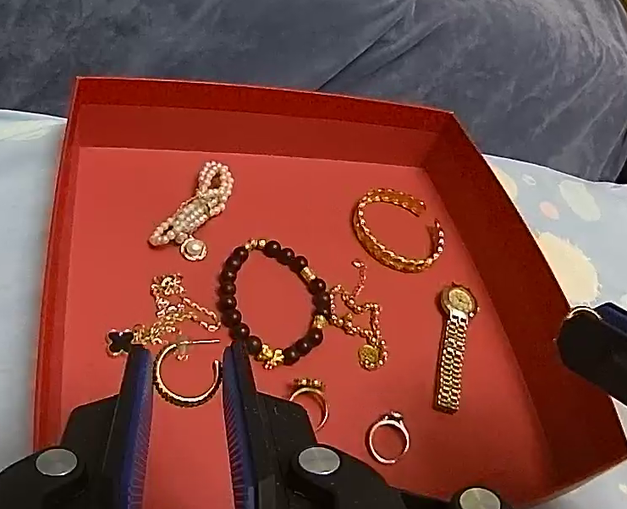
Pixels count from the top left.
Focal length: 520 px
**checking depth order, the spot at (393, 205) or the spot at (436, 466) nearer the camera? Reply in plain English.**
Closer: the spot at (436, 466)

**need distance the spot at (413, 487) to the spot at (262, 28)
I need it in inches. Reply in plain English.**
Just about 25.2 in.

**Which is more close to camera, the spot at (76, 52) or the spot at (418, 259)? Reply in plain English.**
It's the spot at (418, 259).

